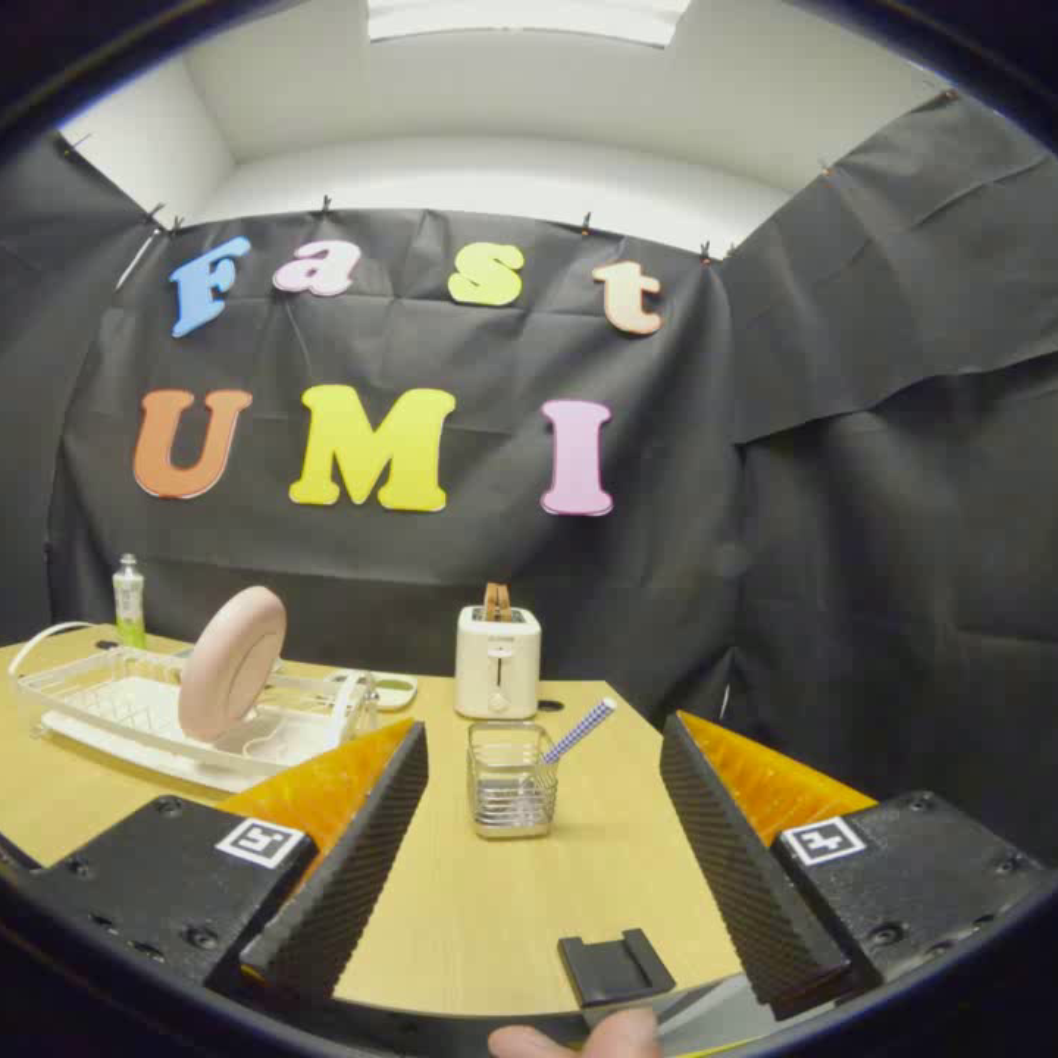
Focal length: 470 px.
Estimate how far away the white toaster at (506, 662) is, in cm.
66.8
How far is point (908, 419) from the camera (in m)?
0.603
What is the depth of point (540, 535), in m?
1.054
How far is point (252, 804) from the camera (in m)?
0.077
